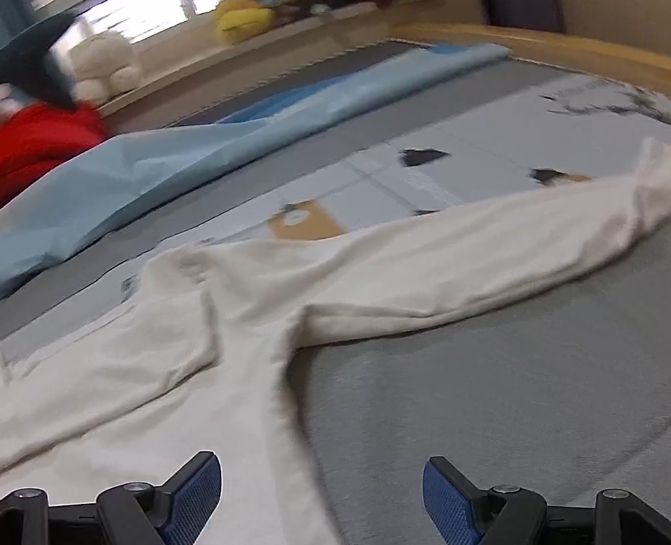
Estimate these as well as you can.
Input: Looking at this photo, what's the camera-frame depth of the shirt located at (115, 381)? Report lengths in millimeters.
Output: 394 mm or so.
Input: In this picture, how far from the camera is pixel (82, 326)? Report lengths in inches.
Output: 20.1 in, roughly.
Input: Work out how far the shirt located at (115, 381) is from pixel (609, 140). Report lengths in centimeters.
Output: Around 57.3 cm, point to point.
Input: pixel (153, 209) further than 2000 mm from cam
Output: nope
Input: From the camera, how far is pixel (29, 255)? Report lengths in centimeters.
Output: I'd say 71.7 cm.
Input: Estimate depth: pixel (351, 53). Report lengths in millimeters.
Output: Pixel (351, 53) sits about 1314 mm away.
